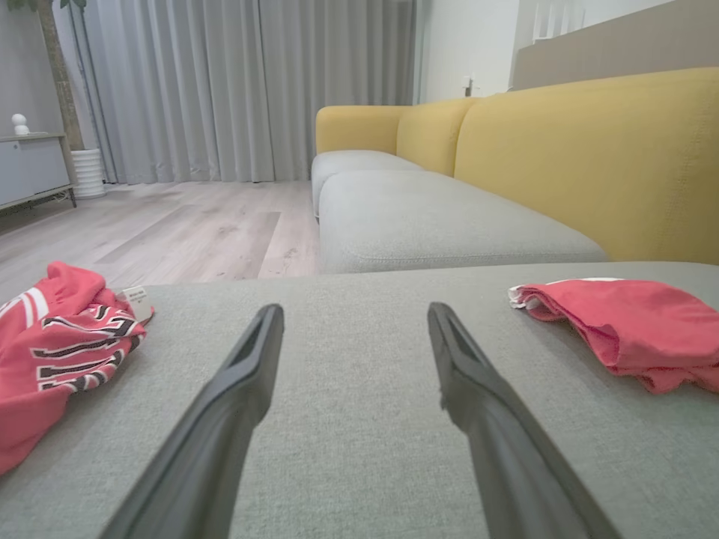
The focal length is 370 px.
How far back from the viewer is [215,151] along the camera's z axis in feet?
11.51

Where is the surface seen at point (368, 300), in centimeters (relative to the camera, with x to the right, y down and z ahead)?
(1.0, 3.4, 39.5)

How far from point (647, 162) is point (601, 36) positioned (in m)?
0.81

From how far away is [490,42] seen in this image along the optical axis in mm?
1970

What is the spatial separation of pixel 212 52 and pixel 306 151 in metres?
1.15

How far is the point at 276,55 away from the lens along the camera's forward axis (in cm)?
328.8

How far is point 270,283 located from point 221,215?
6.649 ft

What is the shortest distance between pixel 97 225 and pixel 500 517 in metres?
2.59

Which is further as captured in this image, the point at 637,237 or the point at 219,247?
the point at 219,247

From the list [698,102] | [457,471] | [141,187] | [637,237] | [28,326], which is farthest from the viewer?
[141,187]

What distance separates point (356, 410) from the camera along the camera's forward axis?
0.800 ft

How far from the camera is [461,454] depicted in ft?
0.70

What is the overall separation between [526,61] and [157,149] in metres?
3.19

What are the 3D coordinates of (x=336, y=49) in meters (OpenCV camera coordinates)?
(-0.205, -1.974, 3.324)

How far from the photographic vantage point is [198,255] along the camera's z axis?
5.379 feet

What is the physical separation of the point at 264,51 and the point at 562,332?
12.103ft

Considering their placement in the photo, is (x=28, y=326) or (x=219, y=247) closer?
(x=28, y=326)

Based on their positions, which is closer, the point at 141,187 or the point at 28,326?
the point at 28,326

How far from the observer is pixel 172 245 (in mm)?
1780

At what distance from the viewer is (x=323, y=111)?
9.124 ft

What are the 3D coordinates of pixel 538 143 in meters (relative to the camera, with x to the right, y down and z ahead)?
(0.508, -0.358, 1.052)

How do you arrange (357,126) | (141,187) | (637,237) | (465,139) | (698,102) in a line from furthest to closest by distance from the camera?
1. (141,187)
2. (357,126)
3. (465,139)
4. (637,237)
5. (698,102)

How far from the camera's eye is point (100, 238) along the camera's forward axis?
73.16 inches
